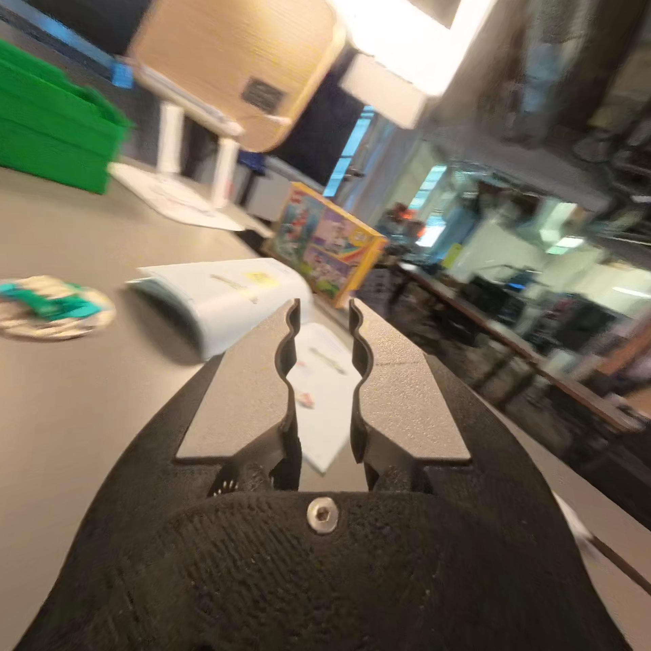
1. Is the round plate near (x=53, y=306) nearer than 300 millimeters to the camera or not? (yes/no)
Yes
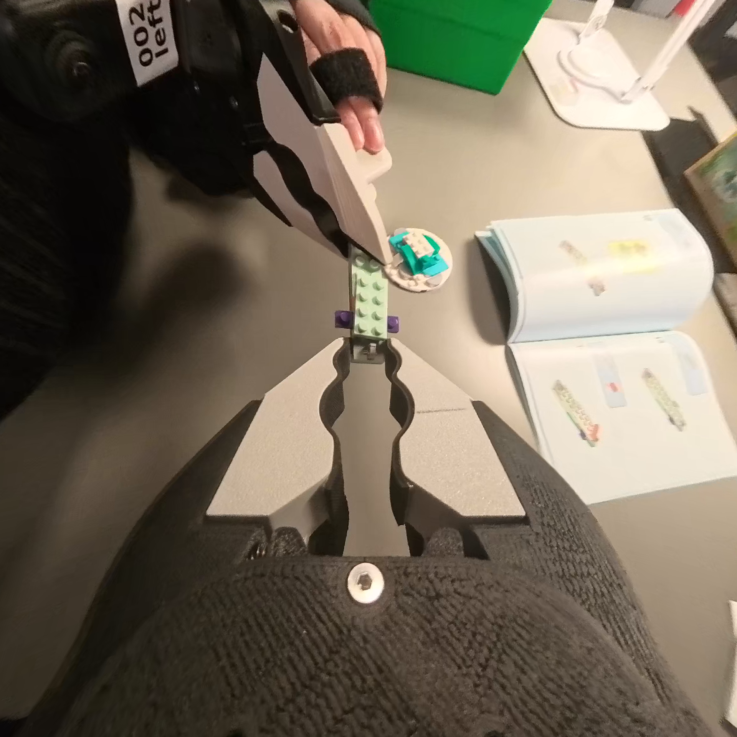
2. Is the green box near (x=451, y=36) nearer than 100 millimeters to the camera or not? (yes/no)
No
